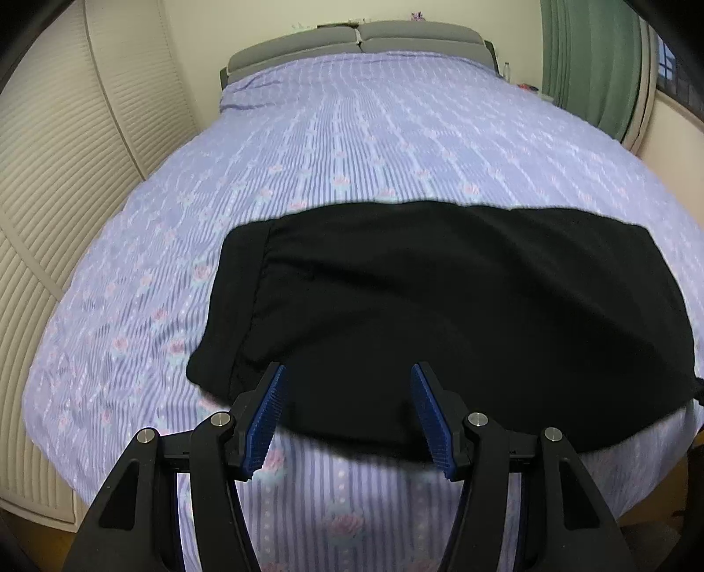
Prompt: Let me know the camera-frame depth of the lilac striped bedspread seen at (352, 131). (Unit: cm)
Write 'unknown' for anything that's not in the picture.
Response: 41.2

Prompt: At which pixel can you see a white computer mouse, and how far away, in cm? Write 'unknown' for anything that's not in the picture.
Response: unknown

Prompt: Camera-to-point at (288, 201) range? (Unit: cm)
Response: 30.4

